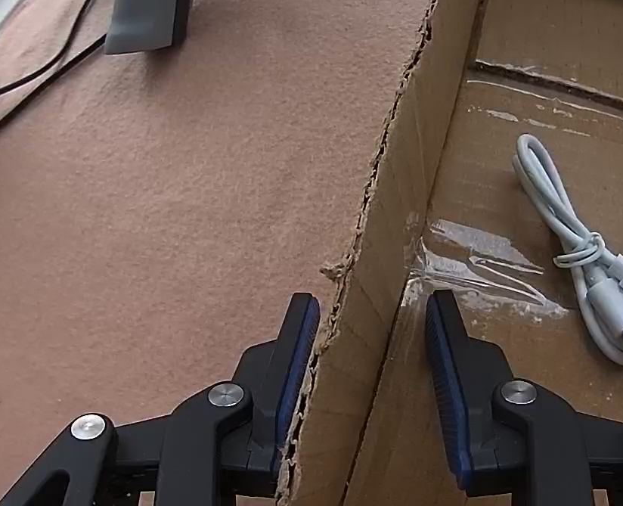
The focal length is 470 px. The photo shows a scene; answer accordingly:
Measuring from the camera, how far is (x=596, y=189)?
0.134 metres

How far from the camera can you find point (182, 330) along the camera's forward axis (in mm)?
148

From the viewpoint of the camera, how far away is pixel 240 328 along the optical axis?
0.476 ft

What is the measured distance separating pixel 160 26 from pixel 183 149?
57 mm

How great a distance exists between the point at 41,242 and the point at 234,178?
0.289ft

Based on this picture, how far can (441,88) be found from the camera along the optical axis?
12.2 cm

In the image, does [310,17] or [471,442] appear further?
[310,17]

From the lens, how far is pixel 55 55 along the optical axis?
214 millimetres

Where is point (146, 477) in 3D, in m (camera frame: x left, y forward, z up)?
(0.030, 0.073, -0.041)

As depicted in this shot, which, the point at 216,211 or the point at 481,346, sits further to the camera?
the point at 216,211

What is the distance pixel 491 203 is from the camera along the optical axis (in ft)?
0.459

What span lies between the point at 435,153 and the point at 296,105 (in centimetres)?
6.2

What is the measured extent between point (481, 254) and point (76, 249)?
147 millimetres

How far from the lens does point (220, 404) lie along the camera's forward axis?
0.267 feet

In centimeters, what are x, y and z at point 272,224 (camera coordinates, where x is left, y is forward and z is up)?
(1.3, 15.6, 0.9)

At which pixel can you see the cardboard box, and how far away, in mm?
[385,168], 86 mm

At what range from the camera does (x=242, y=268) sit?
15.2 cm

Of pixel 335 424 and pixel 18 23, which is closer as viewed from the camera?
pixel 335 424
